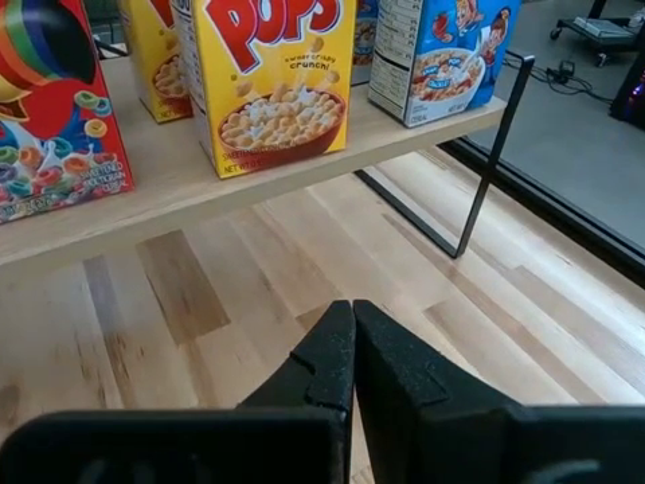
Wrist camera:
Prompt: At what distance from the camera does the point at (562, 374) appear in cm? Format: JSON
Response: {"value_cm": 31.6}

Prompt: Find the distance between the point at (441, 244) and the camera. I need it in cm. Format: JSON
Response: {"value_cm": 40.8}

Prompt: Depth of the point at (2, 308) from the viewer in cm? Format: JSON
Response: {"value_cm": 33.2}

